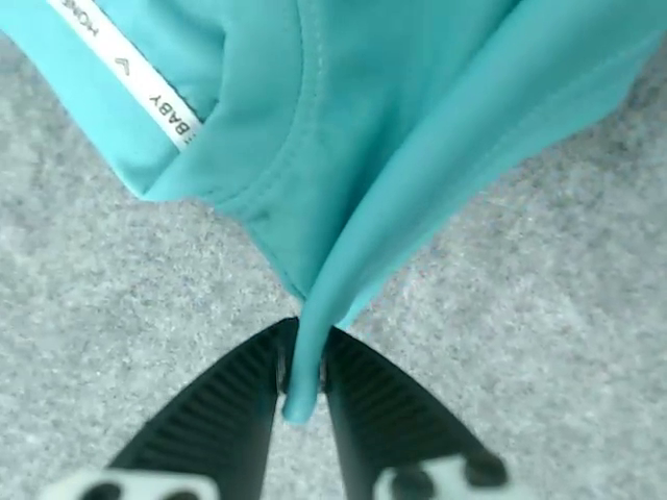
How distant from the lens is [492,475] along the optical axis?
76 mm

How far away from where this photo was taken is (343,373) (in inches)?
4.45

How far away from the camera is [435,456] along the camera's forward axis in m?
0.084

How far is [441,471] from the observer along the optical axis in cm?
7.7

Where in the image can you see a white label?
[136, 84]

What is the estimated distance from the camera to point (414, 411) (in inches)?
3.78

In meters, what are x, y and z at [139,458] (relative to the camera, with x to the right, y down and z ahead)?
(-0.031, 0.036, 0.081)

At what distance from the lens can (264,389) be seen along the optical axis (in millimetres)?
106

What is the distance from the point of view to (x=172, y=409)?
0.309 ft

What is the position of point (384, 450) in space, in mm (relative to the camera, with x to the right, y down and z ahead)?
(11, 38, 87)

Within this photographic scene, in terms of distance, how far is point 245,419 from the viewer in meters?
0.095
